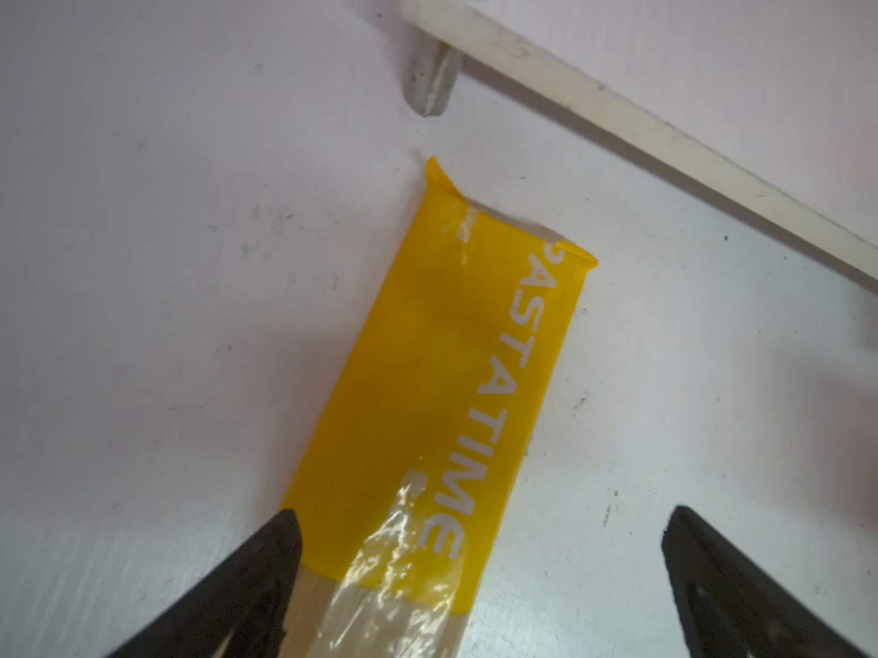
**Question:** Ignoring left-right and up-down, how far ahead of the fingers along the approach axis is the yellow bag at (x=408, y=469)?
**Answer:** roughly 3.4 cm

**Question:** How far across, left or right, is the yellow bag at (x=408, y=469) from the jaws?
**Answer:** left 2.4 cm

